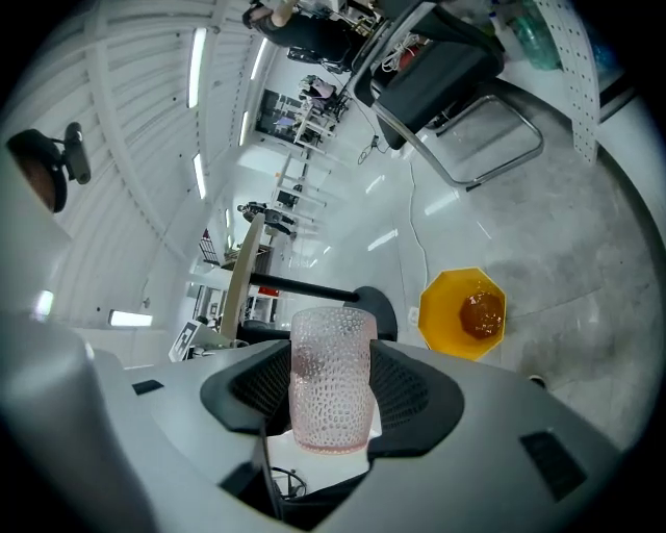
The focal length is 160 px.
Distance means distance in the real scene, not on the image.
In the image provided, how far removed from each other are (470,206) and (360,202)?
977 millimetres

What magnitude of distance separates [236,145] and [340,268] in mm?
6073

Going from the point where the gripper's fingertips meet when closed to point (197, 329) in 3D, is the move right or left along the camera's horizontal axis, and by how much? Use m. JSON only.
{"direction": "left", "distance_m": 0.154}

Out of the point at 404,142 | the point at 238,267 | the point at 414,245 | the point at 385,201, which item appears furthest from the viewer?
the point at 385,201

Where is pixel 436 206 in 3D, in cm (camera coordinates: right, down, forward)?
(54.2, -28.6, 68.4)

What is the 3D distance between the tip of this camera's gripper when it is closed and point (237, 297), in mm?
255

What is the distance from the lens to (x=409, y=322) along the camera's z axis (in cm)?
69.7

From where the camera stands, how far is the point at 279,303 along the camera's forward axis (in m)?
3.772

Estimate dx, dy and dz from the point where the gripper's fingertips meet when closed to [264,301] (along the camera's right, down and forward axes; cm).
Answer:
(-186.1, 105.2, 415.5)

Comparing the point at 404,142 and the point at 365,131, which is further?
the point at 365,131

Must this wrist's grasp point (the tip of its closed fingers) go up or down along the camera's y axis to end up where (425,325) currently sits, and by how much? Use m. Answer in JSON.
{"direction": "down", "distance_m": 0.124}

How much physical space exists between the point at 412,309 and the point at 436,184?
2.186ft

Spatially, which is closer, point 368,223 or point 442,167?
point 442,167

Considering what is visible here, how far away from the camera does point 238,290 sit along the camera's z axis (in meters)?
0.293

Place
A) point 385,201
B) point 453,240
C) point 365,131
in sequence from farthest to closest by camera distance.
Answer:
point 365,131
point 385,201
point 453,240

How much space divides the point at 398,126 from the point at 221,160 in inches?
227.57

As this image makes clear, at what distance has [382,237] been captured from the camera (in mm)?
1023

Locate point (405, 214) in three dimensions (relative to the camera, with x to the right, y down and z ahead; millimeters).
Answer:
(453, -288, 869)

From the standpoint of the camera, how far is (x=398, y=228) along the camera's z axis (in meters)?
0.905

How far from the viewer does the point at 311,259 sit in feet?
7.515

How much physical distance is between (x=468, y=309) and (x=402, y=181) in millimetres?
866

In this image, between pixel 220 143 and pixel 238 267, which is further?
pixel 220 143

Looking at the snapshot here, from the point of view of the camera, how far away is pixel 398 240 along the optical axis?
888mm

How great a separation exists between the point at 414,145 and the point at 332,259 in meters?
1.328

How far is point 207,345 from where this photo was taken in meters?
0.154

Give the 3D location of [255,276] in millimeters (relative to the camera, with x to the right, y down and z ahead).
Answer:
(-368, 67, 735)

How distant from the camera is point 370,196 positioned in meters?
1.254
